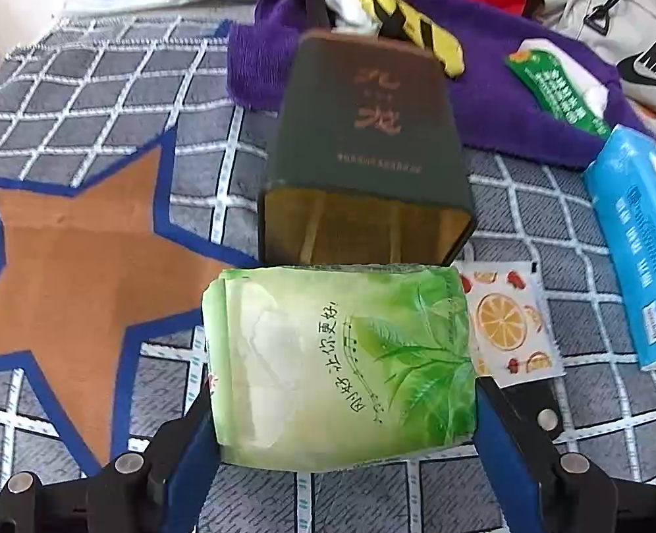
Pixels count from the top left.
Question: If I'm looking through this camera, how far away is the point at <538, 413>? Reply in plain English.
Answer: Close to 16.1 cm.

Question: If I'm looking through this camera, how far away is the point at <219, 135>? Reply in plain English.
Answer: Close to 21.9 cm.

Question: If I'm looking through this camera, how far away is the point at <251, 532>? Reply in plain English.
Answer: Close to 12.4 cm.

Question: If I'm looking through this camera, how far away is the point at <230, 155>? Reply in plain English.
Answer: Close to 21.1 cm.

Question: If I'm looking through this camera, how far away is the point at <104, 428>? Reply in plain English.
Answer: Close to 13.4 cm.

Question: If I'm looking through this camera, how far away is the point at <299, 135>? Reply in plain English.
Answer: Close to 14.5 cm.

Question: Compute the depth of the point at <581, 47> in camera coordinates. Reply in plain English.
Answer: Depth: 34.2 cm.

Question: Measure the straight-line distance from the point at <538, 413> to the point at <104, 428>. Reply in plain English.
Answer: I'd say 18.9 cm.

